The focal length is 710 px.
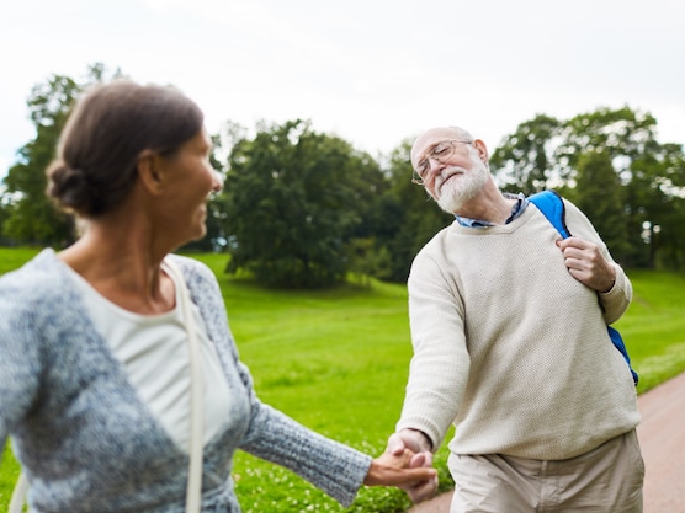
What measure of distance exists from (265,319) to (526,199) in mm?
28022

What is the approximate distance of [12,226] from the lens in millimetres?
56254

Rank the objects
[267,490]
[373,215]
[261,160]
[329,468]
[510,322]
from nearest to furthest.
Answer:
1. [329,468]
2. [510,322]
3. [267,490]
4. [261,160]
5. [373,215]

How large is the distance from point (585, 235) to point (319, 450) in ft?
5.18

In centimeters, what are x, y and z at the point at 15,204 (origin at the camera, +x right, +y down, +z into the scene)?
(-2329, -369, 5079)

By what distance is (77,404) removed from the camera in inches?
57.7

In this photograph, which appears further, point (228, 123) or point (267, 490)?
point (228, 123)

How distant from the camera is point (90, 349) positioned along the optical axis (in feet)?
4.85

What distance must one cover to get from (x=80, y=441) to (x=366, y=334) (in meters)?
20.6

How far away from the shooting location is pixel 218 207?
1913 inches

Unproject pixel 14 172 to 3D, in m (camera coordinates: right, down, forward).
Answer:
(-20.54, -5.24, 44.62)

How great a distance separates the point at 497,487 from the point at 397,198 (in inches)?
2207

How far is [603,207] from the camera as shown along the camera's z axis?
4941 centimetres

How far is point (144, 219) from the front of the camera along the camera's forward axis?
5.39 ft

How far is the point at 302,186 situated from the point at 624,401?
4422cm

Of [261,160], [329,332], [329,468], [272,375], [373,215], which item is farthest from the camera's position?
[373,215]

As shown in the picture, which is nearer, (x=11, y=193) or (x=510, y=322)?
(x=510, y=322)

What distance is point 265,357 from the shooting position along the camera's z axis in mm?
17212

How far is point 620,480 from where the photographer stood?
109 inches

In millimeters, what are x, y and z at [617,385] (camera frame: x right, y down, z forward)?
(1069, 502, 2777)

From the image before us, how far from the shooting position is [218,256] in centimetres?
5981

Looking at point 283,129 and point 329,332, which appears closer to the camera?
point 329,332

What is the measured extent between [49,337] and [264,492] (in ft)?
16.0
